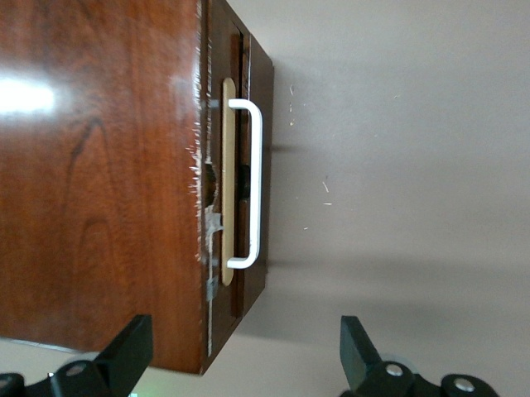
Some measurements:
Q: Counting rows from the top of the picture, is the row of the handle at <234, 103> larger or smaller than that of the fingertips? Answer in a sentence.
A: The row number is smaller for the handle at <234, 103>.
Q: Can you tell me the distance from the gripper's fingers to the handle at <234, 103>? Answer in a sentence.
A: The gap between the jaw tips and the handle at <234, 103> is about 210 mm.
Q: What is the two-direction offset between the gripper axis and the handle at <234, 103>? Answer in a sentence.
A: To line the gripper up with the handle at <234, 103> in its own frame, it should move 21 mm left and 143 mm up.
